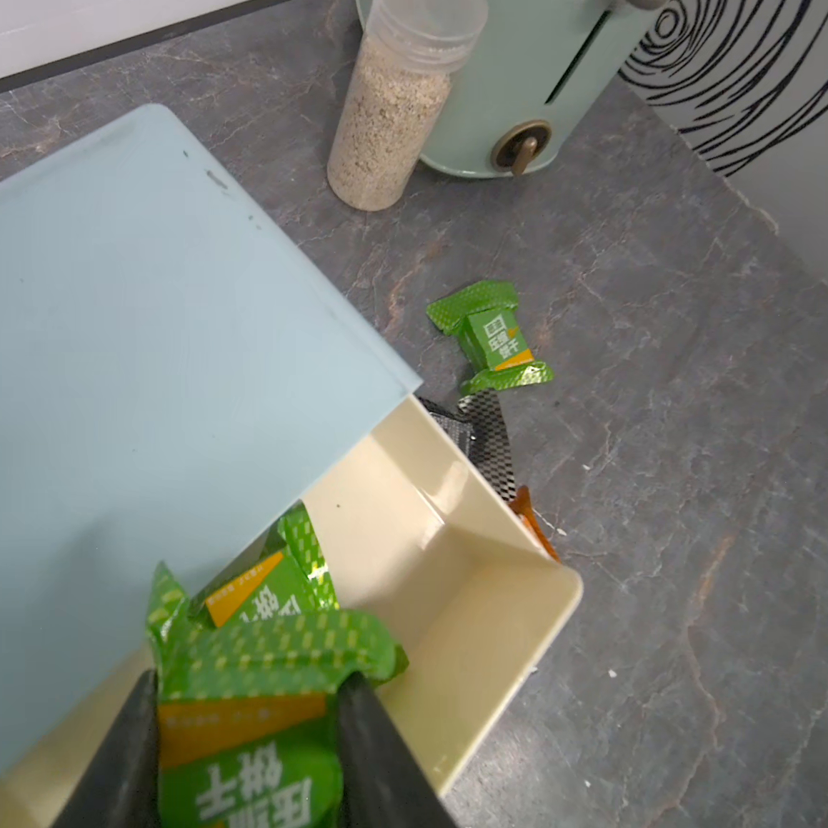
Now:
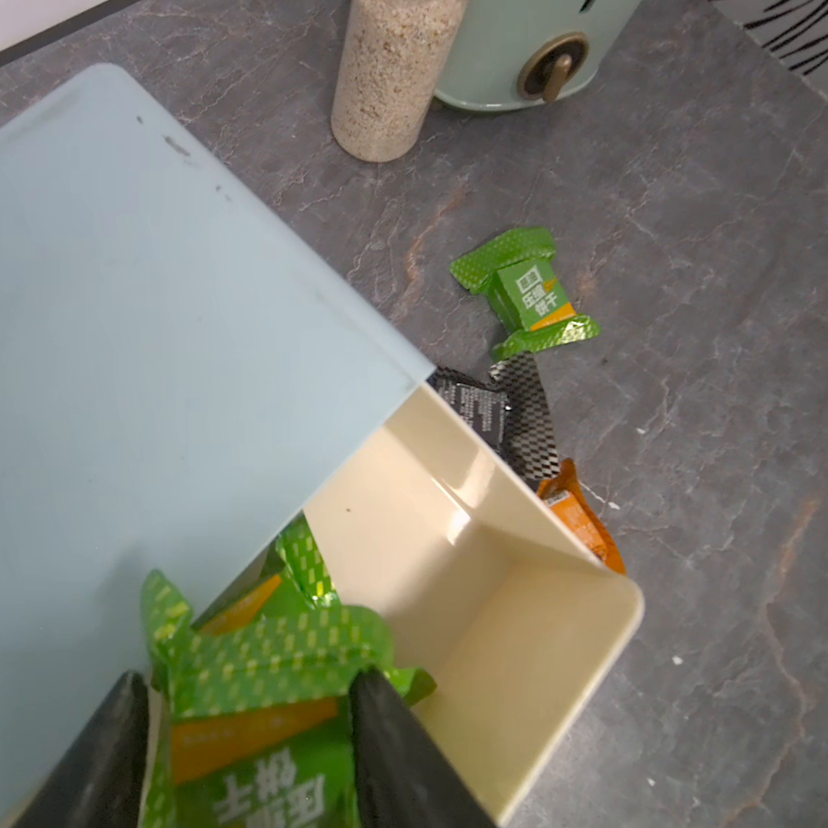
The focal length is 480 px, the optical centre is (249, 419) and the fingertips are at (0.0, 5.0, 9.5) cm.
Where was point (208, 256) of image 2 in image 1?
[241, 273]
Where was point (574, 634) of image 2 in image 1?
[523, 620]
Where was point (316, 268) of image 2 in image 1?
[326, 290]
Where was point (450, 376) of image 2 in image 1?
[425, 404]
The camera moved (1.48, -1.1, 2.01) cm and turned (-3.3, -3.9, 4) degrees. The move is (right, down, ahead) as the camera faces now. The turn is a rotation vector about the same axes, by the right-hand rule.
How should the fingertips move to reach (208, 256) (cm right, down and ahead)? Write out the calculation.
In image 1: (241, 273)
Lens distortion: small
Corrected for the turn = (241, 273) rotated by (3.3, 3.9, -4) degrees = (262, 242)
Disparity in x = 262 - 208 = 54 px
Pixels from centre = 262 - 249 = 13 px
Depth = (focal length × move right - pixels from centre × move ahead) / disparity = (480 × 1.48 - 13 × 2.01) / 54 = (710.4 - 26.13) / 54 = 684.27 / 54 = 12.7 cm
Right of the camera ≈ -1.1 cm
Down from the camera ≈ -4.0 cm
From the fingertips = (right, down, depth) - fingertips = (-1.1, -4.0, 12.7) - (0.0, 5.0, 9.5) = (-1.1, -9.0, 3.2) cm
Would the fingertips close on that exact spot? no
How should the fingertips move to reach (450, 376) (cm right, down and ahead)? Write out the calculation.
In image 1: (425, 404)
Lens distortion: small, but non-square pixels can throw off triangulation
Estimated depth ≈ 28.1 cm
Right of the camera = (x - centre x) × depth / focal length = (450 - 249) × 28.1 / 480 = 11.8 cm
Down from the camera = (y - centre y) × depth / focal length = (376 - 419) × 28.1 / 480 = -2.5 cm
From the fingertips = (right, down, depth) - fingertips = (11.8, -2.5, 28.1) - (0.0, 5.0, 9.5) = (11.8, -7.5, 18.6) cm
Would the fingertips close on that exact spot? no
